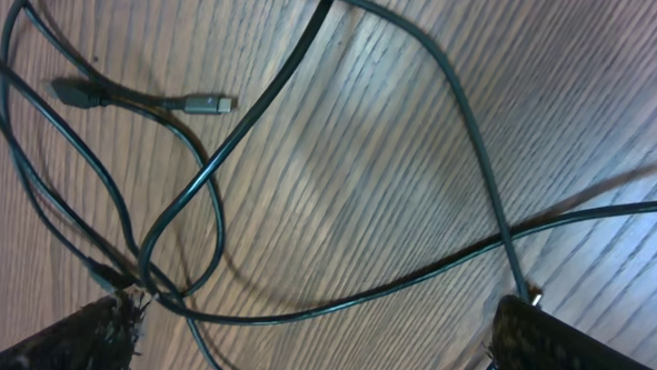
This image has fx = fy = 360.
Question: the spot at pixel 187,137 vs the spot at pixel 68,286, which is further away
Answer: The spot at pixel 68,286.

Question: the spot at pixel 245,277 vs the spot at pixel 152,3, which is further away
Answer: The spot at pixel 245,277.

Question: Straight-line distance, the spot at pixel 152,3 to the spot at pixel 187,137?
Answer: Approximately 7.5cm.

Question: What distance separates the spot at pixel 405,109 from the camera?
Answer: Approximately 18.0cm.

